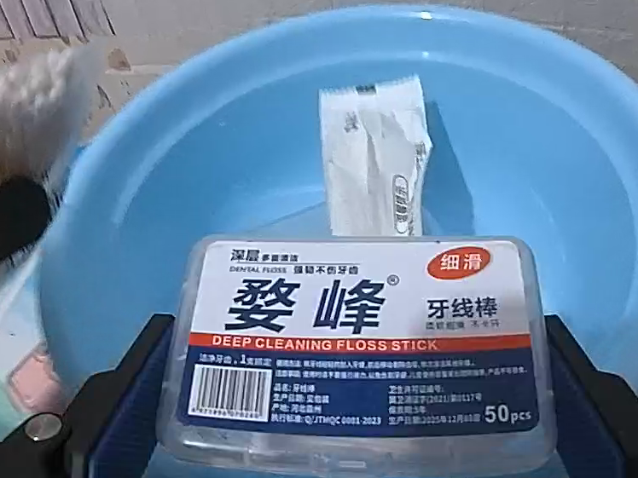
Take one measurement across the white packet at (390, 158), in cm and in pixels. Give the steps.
Actual size ≈ 4.4 cm
Opposite edges: (323, 164), (428, 155)
Size in pixels = √((428 − 323)² + (164 − 155)²) = 105 px
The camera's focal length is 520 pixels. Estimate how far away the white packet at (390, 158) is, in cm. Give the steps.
Depth = focal length × actual size ÷ size in pixels = 520 × 4.4 ÷ 105 = 21.8 cm
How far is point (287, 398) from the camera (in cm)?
9.3
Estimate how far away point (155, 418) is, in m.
0.090
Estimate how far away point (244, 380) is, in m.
0.095
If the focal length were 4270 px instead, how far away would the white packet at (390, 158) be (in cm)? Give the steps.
Depth = focal length × actual size ÷ size in pixels = 4270 × 4.4 ÷ 105 = 178.9 cm
